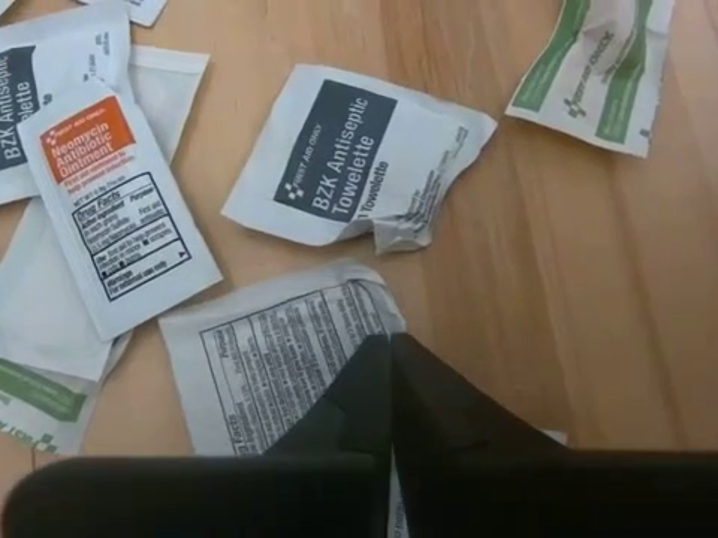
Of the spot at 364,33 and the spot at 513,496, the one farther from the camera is the spot at 364,33.
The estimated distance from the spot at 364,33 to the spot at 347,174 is 0.042 metres.
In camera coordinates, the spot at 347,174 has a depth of 0.117 metres.
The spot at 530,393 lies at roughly 0.110 metres from the camera.
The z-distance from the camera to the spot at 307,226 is 0.114 metres.
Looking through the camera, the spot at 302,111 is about 0.123 metres away.
